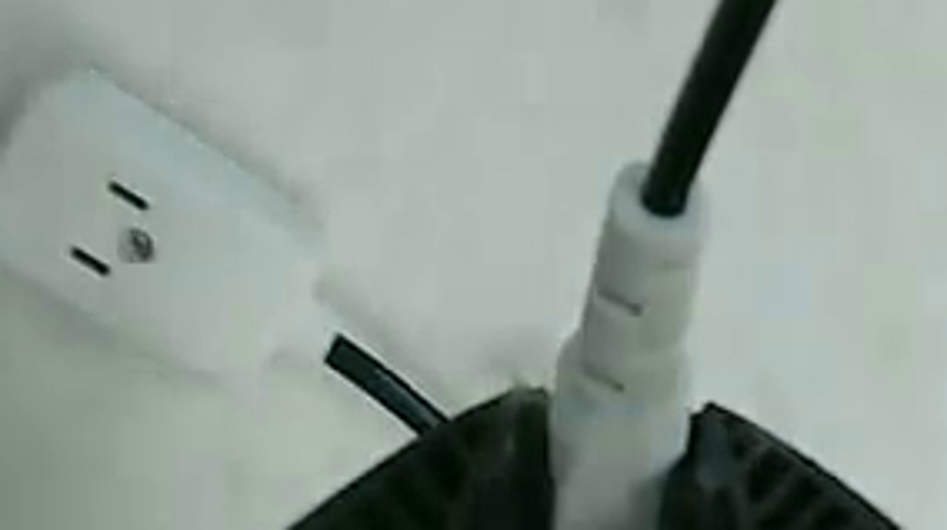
Along whichever side is longest, how long is the small white plug seen at x=135, y=221, in cm? Format: JSON

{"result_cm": 5.6}

Tell me the distance from the camera to the small white plug seen at x=135, y=221. Give it in cm. Format: JSON

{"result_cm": 22.9}

Is the small white plug seen at x=135, y=221's width under 2 centimeters? Format: JSON

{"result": false}

